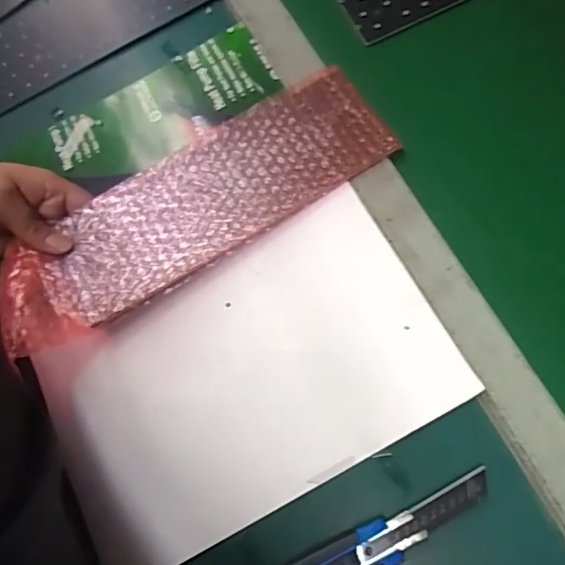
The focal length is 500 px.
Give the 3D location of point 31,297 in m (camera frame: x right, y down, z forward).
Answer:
(-0.187, 0.012, 0.387)

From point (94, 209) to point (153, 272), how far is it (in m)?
0.077

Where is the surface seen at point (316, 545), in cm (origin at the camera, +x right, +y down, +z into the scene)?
(2.2, 17.3, 31.9)

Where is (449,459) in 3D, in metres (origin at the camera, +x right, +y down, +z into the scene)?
(0.113, 0.119, 0.322)

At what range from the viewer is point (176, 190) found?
41.1 cm

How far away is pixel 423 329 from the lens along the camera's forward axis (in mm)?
355

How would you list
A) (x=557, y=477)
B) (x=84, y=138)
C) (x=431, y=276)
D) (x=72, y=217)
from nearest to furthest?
(x=557, y=477), (x=431, y=276), (x=72, y=217), (x=84, y=138)

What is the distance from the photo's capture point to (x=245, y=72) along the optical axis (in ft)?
1.505

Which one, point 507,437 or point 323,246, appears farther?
point 323,246

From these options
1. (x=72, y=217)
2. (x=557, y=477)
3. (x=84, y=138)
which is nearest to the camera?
(x=557, y=477)

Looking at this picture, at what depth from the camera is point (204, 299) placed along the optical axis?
395 mm

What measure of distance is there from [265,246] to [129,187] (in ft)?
0.399

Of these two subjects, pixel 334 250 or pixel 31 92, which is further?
pixel 31 92

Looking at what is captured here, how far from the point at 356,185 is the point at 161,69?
226 mm

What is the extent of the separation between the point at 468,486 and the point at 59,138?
454mm

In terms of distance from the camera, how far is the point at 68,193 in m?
0.417

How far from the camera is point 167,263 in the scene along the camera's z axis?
396 mm

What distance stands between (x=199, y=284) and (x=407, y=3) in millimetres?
322

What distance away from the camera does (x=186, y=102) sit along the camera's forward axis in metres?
0.467

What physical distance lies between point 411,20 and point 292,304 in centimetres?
28.6

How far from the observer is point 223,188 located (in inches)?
16.14

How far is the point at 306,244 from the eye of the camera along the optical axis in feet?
1.296

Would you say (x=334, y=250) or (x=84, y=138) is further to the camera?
(x=84, y=138)
